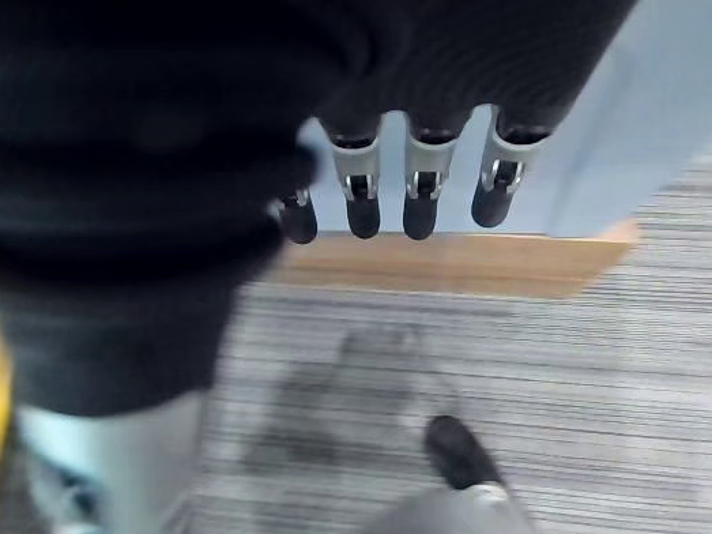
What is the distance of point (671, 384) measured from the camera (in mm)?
523

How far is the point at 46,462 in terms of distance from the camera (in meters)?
0.089

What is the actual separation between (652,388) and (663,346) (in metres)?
0.056

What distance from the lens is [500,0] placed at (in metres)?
0.078

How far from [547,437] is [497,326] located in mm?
149

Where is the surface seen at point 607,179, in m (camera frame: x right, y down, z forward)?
(0.182, -0.063, 0.319)

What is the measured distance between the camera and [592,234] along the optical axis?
0.401 metres

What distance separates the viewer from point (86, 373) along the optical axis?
70 millimetres

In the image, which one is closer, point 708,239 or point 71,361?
point 71,361

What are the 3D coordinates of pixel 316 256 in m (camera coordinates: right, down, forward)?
(-0.050, -0.012, 0.538)

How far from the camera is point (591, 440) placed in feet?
1.681

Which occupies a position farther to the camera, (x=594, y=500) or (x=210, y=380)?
(x=594, y=500)

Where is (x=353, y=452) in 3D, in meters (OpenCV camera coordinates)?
(-0.004, 0.240, 0.538)

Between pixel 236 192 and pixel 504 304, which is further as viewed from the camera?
pixel 504 304

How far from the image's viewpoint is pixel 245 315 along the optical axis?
0.609 m

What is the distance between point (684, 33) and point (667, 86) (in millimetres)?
33

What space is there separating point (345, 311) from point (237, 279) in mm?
530

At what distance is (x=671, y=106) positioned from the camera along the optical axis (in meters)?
0.249

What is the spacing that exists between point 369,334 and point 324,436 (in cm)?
14.7

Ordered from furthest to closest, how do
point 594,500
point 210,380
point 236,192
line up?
point 594,500
point 210,380
point 236,192

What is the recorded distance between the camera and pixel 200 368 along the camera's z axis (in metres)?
0.083

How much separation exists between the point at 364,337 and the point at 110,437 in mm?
510

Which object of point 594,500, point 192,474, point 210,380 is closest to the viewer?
point 210,380
